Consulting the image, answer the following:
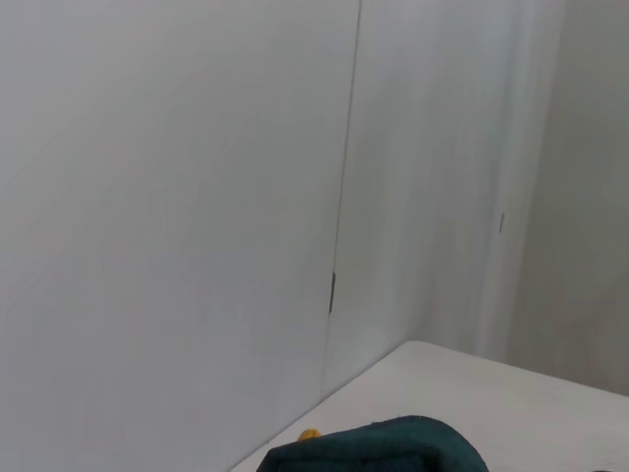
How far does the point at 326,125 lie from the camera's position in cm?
53.0

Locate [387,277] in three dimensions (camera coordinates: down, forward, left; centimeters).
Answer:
(4.8, 73.4, -9.8)

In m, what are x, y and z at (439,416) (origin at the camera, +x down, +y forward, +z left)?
(0.192, 0.652, -0.142)

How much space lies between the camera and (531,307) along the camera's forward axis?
152.8 centimetres

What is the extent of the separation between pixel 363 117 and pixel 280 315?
8.32 inches

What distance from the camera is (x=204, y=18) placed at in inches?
14.80

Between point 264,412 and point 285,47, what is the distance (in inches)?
12.32

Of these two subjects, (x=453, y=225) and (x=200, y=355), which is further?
(x=453, y=225)

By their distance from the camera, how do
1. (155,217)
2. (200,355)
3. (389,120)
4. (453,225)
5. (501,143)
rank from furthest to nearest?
(501,143) > (453,225) > (389,120) > (200,355) > (155,217)

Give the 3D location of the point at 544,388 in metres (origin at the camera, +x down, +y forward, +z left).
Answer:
(0.190, 0.765, -0.300)

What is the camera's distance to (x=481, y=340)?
127.6 cm

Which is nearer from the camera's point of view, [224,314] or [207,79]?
[207,79]

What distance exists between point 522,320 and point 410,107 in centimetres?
102.9

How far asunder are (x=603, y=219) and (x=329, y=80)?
112.2cm

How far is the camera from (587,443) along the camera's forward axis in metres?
0.637

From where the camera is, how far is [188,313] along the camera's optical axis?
416mm

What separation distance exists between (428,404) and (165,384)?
36.6 centimetres

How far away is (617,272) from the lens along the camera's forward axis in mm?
1415

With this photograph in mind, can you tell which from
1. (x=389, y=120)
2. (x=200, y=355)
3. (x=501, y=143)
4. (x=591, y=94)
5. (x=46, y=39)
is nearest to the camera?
(x=46, y=39)

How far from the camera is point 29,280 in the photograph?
304mm

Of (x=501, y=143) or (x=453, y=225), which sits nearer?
(x=453, y=225)

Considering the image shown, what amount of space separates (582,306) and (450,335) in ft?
1.918

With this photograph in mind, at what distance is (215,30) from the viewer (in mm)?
387
